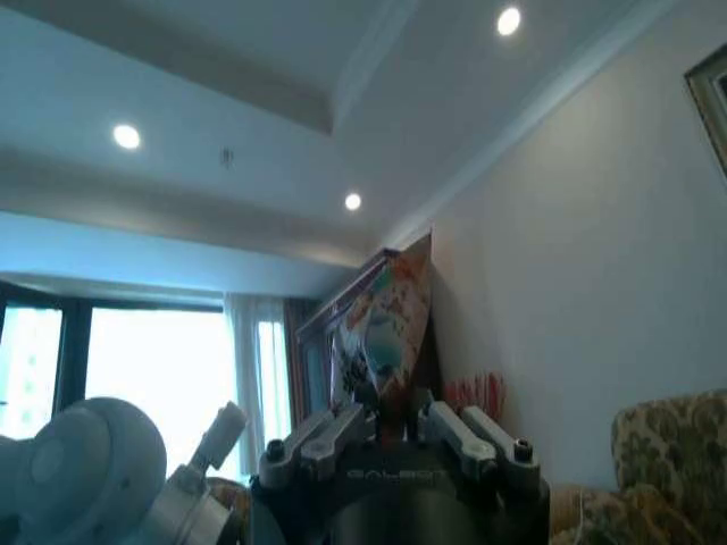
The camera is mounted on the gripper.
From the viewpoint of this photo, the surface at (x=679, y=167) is 5.7 feet away.
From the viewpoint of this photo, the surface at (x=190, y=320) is 13.2 feet away.
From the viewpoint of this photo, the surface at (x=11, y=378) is 10.1 feet away.
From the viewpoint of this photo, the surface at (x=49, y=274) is 9.5 feet away.
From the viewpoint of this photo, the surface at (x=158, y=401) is 12.0 feet away.
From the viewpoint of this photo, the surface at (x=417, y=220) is 10.7 feet away.
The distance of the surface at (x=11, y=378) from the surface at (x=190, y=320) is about 4.7 feet.
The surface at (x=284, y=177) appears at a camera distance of 9.1 feet.
